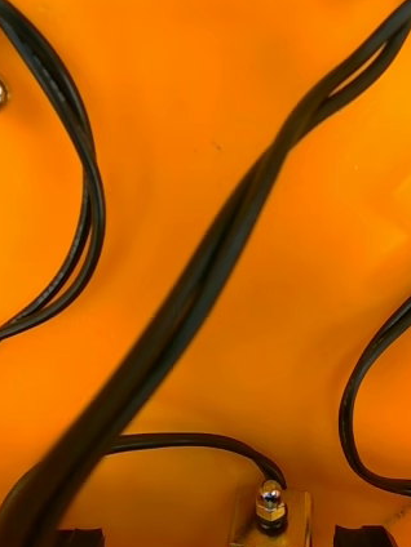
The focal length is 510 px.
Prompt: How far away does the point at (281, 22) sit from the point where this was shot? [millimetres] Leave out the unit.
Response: 63

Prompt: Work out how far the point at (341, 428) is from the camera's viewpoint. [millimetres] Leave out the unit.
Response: 87

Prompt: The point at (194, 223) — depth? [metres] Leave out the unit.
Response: 0.074

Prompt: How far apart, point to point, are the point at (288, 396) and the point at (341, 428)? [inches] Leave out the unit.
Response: 0.4

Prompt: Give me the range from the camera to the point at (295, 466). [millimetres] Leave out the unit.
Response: 101

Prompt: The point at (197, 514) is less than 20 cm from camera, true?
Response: Yes

